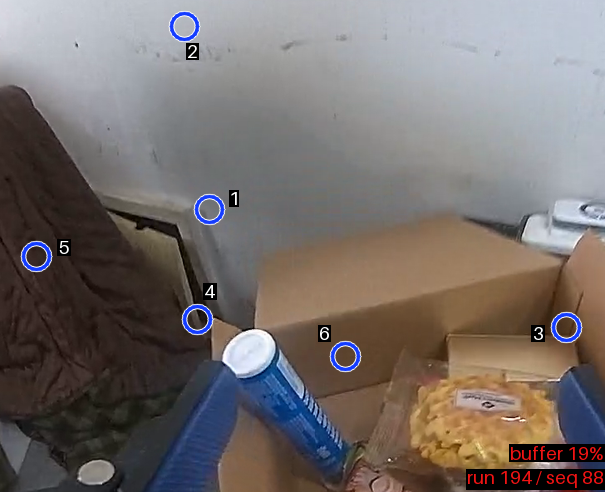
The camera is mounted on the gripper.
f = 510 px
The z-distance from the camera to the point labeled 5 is 64.5 cm.
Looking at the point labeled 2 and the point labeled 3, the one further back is the point labeled 2.
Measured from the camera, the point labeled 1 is 81.8 cm away.
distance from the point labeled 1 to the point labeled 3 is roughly 59.6 cm
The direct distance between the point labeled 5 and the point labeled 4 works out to 38.5 cm.
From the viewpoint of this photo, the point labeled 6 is 36.5 cm away.
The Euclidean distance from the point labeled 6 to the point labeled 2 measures 49.3 cm.
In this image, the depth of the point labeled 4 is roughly 96.7 cm.
